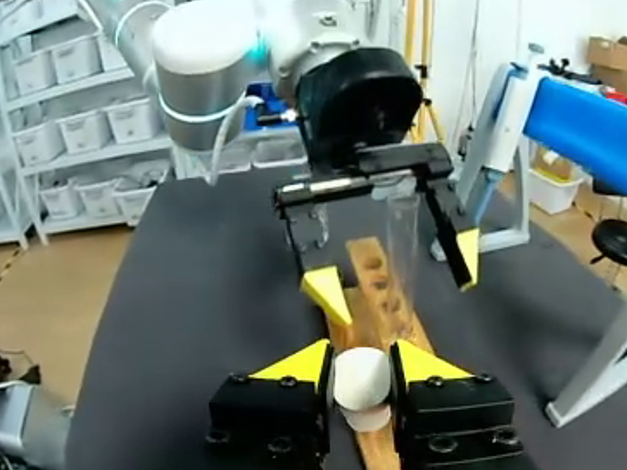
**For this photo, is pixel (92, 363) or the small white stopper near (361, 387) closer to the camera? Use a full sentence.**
Depth-wise, of pixel (92, 363) and the small white stopper near (361, 387), the nearer is the small white stopper near (361, 387).

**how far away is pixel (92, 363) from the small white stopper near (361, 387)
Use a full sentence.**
The vector from the small white stopper near (361, 387) to pixel (92, 363) has a length of 16.1 in.

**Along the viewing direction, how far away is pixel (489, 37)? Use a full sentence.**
Pixel (489, 37) sits 86.8 in from the camera.

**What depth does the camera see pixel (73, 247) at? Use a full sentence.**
The distance from the camera to pixel (73, 247) is 77.5 in.

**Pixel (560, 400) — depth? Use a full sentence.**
The z-distance from the camera to pixel (560, 400) is 10.0 in.

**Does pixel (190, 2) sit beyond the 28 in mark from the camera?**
no

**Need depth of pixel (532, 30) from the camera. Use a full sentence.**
Pixel (532, 30) has a depth from the camera of 85.9 in.

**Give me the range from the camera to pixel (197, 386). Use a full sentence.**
In this image, the depth of pixel (197, 386) is roughly 13.7 in.

